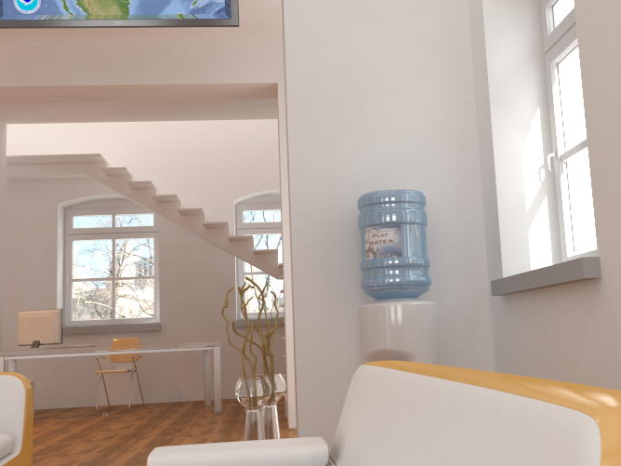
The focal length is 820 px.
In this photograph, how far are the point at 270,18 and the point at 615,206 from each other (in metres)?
4.52

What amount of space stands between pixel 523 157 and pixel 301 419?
1.89 metres

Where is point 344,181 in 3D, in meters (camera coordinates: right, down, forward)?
(0.20, -0.30, 4.74)

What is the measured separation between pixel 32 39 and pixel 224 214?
4362mm

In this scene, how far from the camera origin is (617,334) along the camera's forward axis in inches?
117

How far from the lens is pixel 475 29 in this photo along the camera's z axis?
4.78 meters

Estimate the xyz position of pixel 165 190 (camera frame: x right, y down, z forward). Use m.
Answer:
(-1.94, -0.58, 11.13)

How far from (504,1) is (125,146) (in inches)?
295

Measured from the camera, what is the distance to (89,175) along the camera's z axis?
10431 millimetres

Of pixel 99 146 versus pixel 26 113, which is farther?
pixel 99 146

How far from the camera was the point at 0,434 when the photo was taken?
3288 millimetres

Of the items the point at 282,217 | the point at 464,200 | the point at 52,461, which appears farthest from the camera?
the point at 282,217

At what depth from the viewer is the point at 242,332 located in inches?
431

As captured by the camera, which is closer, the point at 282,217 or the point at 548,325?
the point at 548,325

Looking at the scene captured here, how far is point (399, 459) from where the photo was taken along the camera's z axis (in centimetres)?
171

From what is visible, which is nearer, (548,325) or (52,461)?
(548,325)

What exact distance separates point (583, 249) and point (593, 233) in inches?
4.3

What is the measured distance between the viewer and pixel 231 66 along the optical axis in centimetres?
732

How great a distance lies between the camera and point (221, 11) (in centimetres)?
475

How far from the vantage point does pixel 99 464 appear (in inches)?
214

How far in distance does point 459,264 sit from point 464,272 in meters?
0.05

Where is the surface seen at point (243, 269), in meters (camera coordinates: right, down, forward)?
(-0.92, 0.49, 11.38)

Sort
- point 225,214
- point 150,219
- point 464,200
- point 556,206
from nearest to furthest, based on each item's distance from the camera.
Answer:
point 556,206
point 464,200
point 225,214
point 150,219
